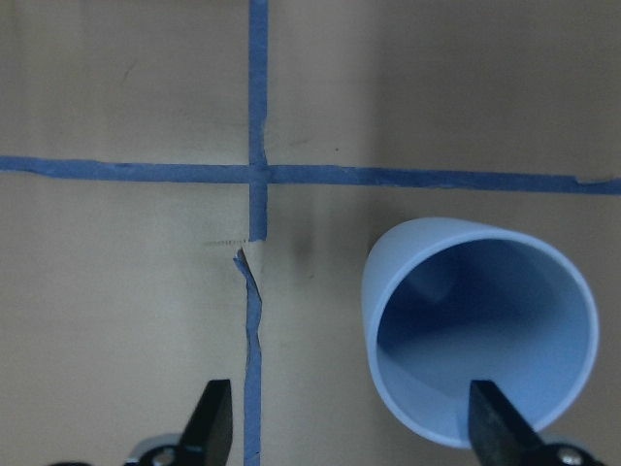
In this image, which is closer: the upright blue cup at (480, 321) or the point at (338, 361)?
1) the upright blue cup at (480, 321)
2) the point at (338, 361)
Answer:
1
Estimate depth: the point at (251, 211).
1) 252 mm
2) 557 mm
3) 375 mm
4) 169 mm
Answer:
1
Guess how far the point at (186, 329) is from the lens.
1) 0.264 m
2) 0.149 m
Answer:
1
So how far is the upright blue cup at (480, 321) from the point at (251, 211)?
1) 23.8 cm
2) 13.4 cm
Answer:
2
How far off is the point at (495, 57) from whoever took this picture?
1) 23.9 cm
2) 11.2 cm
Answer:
1
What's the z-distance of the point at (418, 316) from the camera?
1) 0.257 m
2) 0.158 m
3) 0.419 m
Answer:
1
